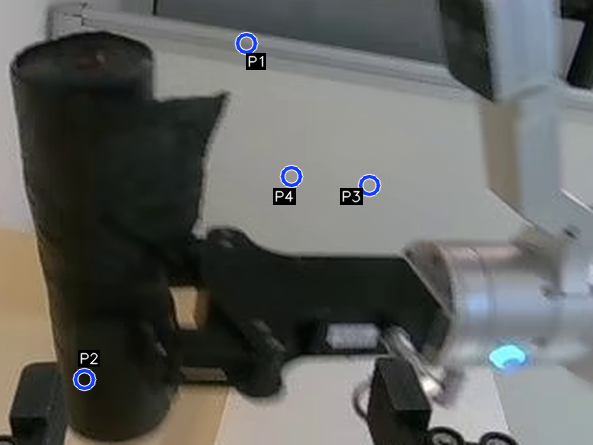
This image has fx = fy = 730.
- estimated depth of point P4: 0.837 meters
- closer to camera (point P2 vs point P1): point P2
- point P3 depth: 0.838 meters
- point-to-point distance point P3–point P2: 0.601 meters
